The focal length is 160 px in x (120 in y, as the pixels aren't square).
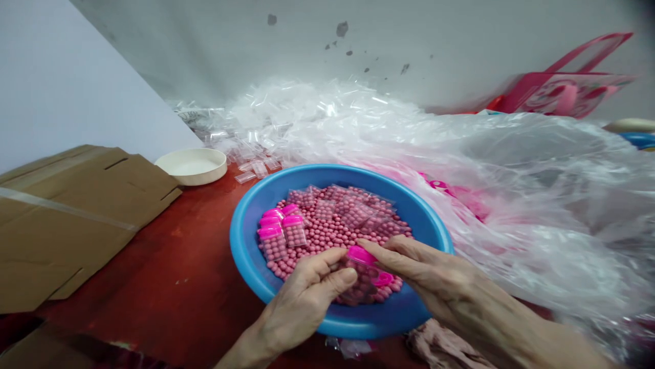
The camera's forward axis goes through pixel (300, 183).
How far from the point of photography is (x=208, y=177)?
423 millimetres

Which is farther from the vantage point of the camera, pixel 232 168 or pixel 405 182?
pixel 232 168

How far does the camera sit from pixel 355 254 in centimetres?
16.3

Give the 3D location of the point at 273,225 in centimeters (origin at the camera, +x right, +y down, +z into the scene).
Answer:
(-4.9, 10.1, 29.4)

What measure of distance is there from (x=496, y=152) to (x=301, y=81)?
2.026 feet

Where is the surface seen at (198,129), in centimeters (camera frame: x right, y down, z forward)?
(-39.5, -27.7, 62.3)

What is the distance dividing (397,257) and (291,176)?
247 millimetres

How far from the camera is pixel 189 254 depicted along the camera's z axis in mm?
308

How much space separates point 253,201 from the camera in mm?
296

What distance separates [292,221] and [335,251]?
147 millimetres

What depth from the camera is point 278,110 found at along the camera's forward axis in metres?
0.54

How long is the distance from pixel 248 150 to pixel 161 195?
0.29 meters

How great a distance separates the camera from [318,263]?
0.15m

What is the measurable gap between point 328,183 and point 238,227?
23.3 centimetres

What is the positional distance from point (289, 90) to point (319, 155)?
406mm

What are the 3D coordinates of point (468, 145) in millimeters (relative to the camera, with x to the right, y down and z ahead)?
(317, -94, 303)

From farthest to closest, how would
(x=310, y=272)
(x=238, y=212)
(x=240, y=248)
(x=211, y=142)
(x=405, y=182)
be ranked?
(x=211, y=142) → (x=405, y=182) → (x=238, y=212) → (x=240, y=248) → (x=310, y=272)

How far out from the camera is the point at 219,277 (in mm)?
285

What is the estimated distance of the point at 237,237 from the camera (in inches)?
9.07

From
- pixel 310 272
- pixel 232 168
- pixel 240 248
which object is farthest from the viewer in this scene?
pixel 232 168

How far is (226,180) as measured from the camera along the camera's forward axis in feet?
1.55

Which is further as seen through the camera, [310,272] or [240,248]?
[240,248]

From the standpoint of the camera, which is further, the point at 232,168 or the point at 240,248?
the point at 232,168
